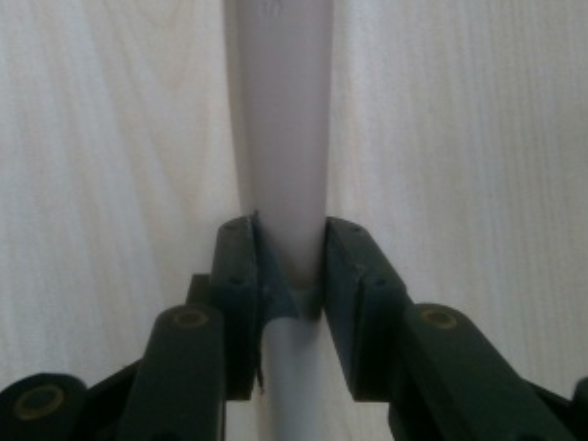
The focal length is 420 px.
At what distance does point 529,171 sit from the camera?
4.85 inches

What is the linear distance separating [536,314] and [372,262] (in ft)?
0.244

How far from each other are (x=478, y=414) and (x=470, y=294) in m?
0.077

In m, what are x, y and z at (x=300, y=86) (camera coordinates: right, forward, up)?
(0.001, 0.085, 0.027)

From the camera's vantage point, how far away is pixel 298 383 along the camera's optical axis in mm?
96

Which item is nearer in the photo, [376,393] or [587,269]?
[376,393]

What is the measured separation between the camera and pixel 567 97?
123mm

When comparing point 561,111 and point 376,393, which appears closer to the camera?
point 376,393

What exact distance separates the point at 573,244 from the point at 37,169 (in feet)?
0.490

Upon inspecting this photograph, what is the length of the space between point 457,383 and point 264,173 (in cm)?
5.2

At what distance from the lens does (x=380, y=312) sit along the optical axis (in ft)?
0.245

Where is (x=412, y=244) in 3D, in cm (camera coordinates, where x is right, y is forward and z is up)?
(3.3, 12.1, -0.7)

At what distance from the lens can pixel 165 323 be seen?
0.220ft

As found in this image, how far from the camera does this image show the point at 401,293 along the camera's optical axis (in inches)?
2.93

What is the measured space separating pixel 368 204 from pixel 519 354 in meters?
0.063

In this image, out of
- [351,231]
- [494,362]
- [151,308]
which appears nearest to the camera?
[494,362]

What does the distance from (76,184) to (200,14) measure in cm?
5.5

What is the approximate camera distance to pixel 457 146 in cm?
12.0

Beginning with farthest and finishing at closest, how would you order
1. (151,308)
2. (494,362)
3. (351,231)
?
(151,308) > (351,231) > (494,362)

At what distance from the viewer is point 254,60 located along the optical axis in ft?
0.278

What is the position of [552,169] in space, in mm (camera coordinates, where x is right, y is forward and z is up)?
(71, 124, 14)

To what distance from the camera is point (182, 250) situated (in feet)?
0.368

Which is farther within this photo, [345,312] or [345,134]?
[345,134]
